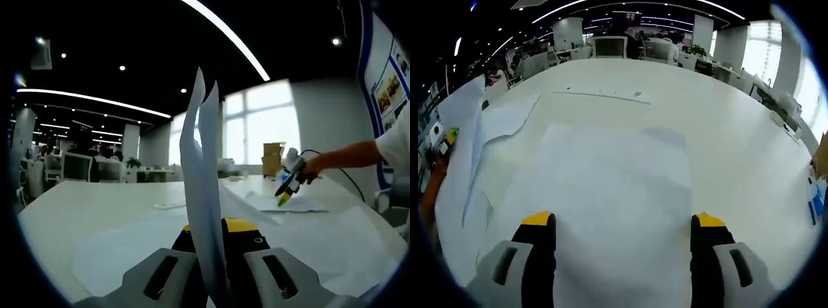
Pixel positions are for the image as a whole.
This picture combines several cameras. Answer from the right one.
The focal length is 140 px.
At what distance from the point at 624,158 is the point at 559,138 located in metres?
0.106

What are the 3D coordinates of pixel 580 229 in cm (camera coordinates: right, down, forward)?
(-4.0, 6.9, 10.9)

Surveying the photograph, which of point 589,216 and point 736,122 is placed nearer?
point 589,216

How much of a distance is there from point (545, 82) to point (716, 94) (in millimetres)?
651

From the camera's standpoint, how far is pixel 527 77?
4.567 ft

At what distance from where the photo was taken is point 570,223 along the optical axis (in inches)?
4.41

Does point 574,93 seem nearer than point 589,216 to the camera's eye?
No

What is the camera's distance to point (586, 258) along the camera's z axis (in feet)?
0.297

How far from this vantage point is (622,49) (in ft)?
4.301

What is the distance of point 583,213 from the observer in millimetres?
119

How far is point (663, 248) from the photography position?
0.096m

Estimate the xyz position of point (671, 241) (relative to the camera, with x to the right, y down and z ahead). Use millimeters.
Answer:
(44, 79, 100)

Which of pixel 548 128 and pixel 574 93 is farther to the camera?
pixel 574 93

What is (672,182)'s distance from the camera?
0.143m

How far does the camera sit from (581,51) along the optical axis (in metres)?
2.505

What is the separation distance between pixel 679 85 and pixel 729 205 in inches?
14.91

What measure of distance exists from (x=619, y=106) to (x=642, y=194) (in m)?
0.181
